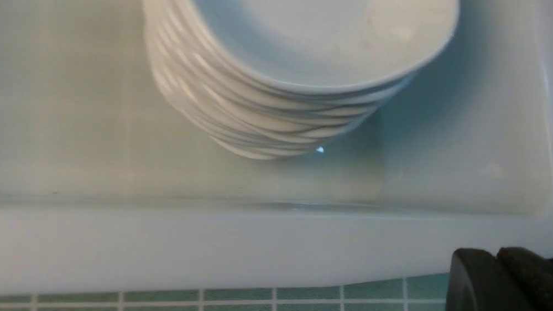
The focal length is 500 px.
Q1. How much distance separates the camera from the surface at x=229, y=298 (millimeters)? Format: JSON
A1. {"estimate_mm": 329}

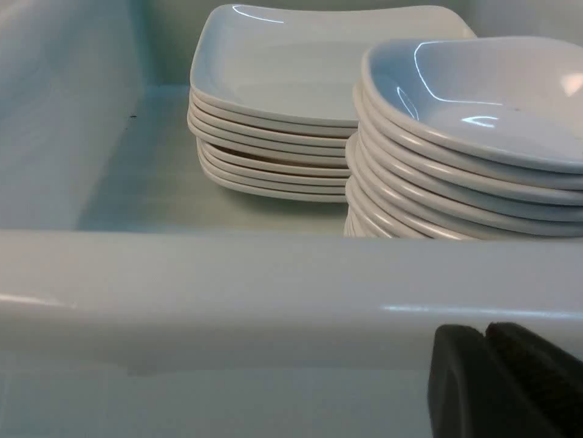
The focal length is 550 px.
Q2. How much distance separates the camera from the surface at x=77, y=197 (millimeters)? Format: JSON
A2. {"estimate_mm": 397}

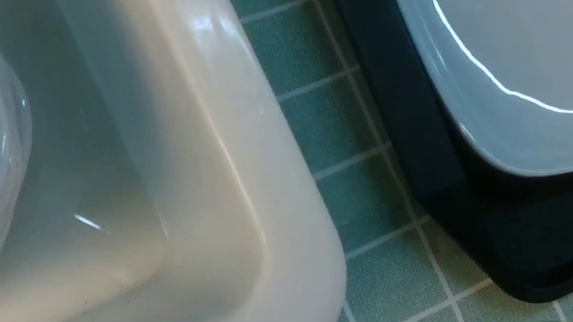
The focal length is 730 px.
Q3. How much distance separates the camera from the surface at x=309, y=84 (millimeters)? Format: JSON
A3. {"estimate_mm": 349}

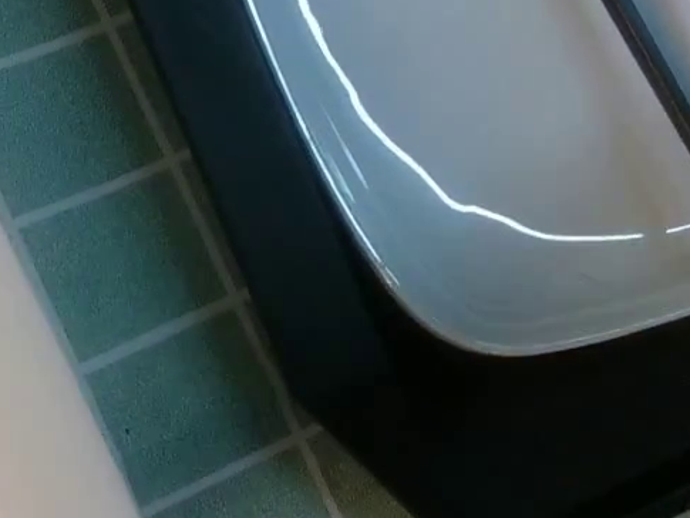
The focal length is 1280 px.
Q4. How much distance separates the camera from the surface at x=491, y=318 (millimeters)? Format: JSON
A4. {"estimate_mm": 338}

